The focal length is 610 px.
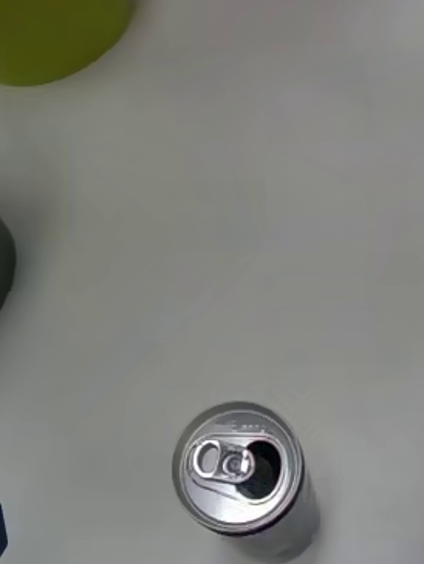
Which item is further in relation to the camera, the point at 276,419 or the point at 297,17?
the point at 297,17

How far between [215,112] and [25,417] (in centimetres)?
26.7

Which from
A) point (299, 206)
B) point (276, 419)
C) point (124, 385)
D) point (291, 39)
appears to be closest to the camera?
point (276, 419)

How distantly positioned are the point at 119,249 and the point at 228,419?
8.50 inches

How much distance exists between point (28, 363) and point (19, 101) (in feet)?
0.835

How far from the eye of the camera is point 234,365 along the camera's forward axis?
0.365 meters

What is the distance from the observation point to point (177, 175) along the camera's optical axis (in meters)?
0.456

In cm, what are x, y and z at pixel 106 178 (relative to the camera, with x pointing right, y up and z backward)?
(-7.9, 7.7, -47.1)

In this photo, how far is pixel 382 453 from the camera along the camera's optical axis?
318 millimetres

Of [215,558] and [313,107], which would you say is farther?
[313,107]

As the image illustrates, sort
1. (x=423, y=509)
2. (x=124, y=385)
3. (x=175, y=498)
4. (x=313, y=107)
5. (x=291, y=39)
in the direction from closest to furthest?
(x=423, y=509) < (x=175, y=498) < (x=124, y=385) < (x=313, y=107) < (x=291, y=39)

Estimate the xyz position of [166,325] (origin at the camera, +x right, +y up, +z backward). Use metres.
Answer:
(-0.029, -0.028, -0.391)

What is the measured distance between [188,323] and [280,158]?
14.3 centimetres

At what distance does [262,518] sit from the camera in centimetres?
22.2

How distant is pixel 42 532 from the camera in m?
0.337

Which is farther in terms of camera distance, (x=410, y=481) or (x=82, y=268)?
(x=82, y=268)

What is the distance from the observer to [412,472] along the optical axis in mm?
309

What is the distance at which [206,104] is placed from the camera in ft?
1.602

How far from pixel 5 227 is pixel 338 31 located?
300 mm

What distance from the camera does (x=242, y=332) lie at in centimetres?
37.5

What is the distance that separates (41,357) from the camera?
0.399 m

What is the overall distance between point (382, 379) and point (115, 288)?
186mm

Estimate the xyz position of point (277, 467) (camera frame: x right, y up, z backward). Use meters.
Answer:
(0.026, -0.073, -0.231)
